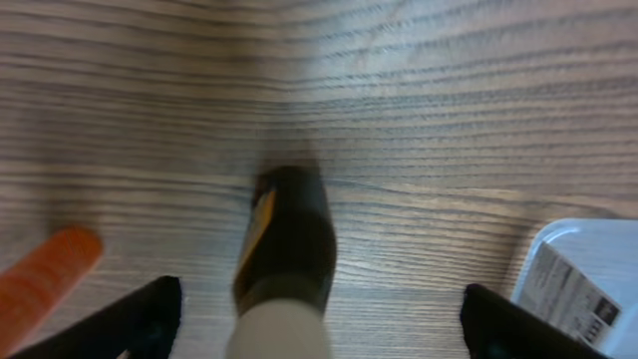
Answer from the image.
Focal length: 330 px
Operator: Find the left/right offset of the orange tube relative to the tips of the gripper. Tell me briefly.
Robot: Best guess: 0.125 m to the left.
Operator: what's the forward distance to the orange tube from the fingertips along the gripper's axis
Tell me briefly.
Robot: Estimated 0.040 m.
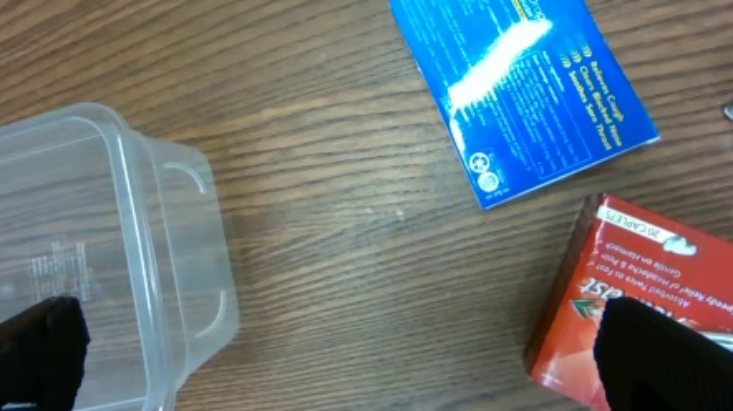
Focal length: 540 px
Operator: Find the left/right offset of the container located at 57,206 relative to the tips of the gripper. Tell me briefly.
Robot: Best guess: 0.172 m to the left.
Operator: what's the forward distance to the blue packet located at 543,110 from the fingertips along the gripper's axis
Tell me briefly.
Robot: Estimated 0.153 m.
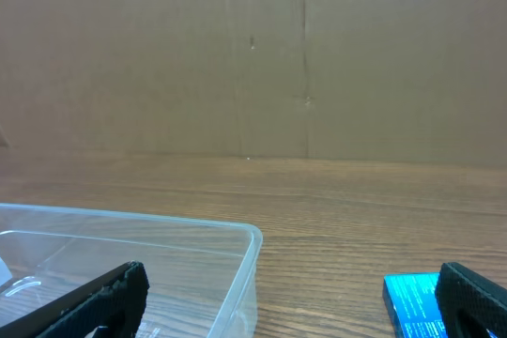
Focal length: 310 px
Operator: Find the left/right offset of the container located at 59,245 relative to the tips of the gripper. Tell me briefly.
Robot: Best guess: 0.249 m to the left.
Operator: what's the forward distance to the container from the fingertips along the gripper's axis
Tell me briefly.
Robot: Estimated 0.190 m.
